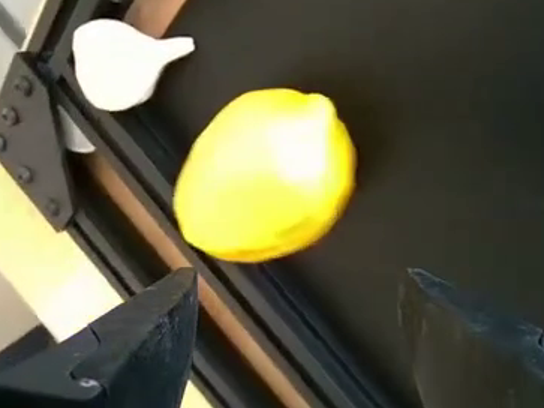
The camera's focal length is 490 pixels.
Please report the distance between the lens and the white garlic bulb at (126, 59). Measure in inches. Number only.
7.0
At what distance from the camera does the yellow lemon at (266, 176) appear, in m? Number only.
0.144
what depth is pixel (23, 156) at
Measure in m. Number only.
0.227
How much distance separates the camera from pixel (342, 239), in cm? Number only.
19.1
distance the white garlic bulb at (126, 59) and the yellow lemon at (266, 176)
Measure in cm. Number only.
7.7
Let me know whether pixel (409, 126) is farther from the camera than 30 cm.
No.
